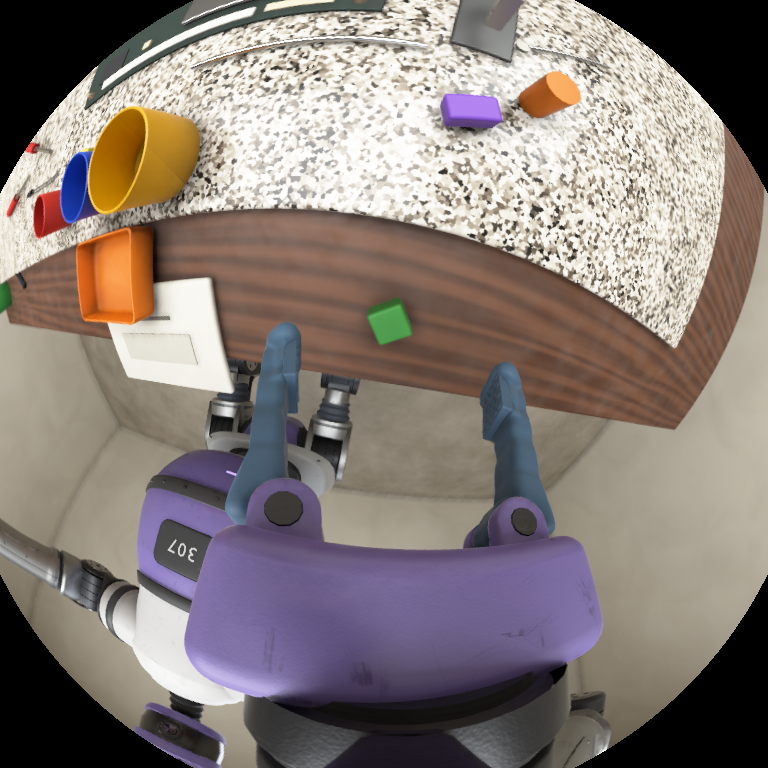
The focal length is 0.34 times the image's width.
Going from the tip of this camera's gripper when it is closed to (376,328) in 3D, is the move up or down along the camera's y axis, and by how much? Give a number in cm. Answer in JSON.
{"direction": "up", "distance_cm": 3.4}

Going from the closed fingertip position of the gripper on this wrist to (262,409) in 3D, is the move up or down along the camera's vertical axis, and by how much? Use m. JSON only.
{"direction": "down", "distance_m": 0.020}

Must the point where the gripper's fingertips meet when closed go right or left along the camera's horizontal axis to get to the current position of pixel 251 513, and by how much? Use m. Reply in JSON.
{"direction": "left", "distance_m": 0.038}

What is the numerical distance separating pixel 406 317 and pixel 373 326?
0.091 feet

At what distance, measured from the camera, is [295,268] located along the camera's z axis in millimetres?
196

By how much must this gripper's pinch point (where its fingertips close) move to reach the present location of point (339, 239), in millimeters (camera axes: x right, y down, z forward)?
(-43, -104, 47)

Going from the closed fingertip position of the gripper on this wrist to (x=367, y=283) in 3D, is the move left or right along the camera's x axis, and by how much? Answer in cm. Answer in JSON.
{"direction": "left", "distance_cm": 2.1}

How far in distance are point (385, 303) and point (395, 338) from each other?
1.21 inches

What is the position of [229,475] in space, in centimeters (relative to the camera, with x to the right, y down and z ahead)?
(-26.5, 15.7, 37.0)

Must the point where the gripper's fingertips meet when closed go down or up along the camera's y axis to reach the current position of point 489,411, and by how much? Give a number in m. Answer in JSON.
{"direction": "down", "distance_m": 0.025}

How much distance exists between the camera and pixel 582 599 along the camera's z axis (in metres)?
0.029

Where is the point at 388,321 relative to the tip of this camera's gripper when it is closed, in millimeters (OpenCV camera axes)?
(-4, -39, 68)

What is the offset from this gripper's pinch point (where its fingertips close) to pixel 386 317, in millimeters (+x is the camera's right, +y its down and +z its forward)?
(-5, -42, 66)

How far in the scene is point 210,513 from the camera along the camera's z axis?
11.83 inches

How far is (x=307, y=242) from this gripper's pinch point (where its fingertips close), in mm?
134

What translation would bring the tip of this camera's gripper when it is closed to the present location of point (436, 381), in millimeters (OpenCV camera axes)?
(47, 9, 130)

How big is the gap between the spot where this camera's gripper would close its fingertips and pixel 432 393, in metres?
1.111

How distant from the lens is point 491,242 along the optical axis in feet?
0.550

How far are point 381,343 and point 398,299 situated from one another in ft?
0.130

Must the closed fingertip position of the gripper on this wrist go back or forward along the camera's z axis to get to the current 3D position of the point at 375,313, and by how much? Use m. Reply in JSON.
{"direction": "forward", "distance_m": 0.065}
